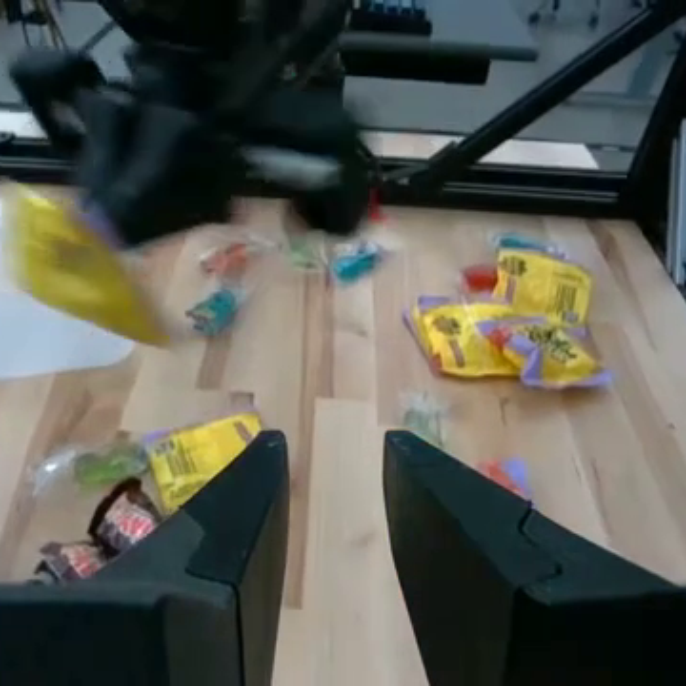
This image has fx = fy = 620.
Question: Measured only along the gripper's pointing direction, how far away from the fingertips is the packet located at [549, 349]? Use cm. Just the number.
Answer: 32.8

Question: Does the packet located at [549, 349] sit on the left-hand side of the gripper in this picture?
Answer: nope

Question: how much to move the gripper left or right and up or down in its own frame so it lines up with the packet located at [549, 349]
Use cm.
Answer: right 18.5, down 9.9

